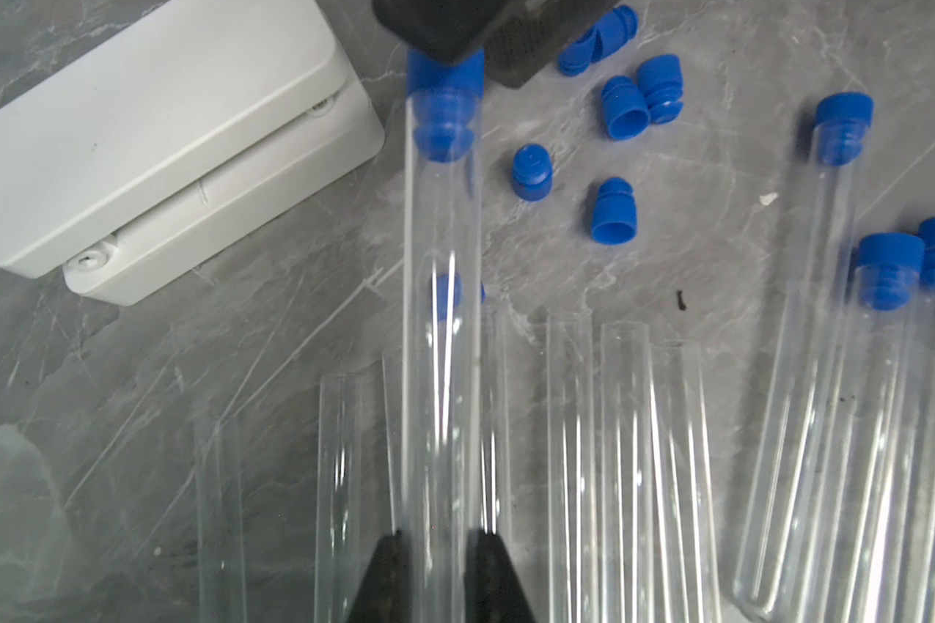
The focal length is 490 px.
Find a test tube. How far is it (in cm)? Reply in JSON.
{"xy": [821, 209], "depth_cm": 17.1}
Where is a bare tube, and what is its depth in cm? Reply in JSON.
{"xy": [572, 481], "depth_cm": 16.4}
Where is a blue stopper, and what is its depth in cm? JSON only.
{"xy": [616, 212], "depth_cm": 17.0}
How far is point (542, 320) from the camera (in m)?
0.180
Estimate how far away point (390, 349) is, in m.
0.189
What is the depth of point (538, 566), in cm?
16.0
